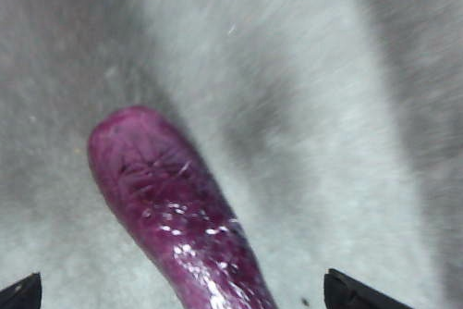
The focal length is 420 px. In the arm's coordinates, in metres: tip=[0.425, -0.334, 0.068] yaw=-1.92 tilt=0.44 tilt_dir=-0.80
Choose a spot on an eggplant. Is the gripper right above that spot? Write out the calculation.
Eggplant: pixel (160, 190)
Where the gripper would land: (174, 276)
Offset right in the image ≈ -0.005 m
Offset up in the image ≈ 0.031 m
Image right, in the arm's axes = (cos(yaw), sin(yaw)) = (cos(-1.92), sin(-1.92)) = (-0.342, -0.940)
Image up, in the arm's axes = (-sin(yaw), cos(yaw)) = (0.940, -0.342)
Move = offset right × image right + offset up × image up = -0.005 × (-0.342, -0.940) + 0.031 × (0.940, -0.342) = (0.031, -0.006) m
Goal = tip + move = (0.425, -0.334) + (0.031, -0.006) = (0.456, -0.340) m
Length of the move = √(0.031² + (-0.006)²) = 0.032 m
Lined up (within 0.02 m)? 0.032 ≥ 0.02, so no
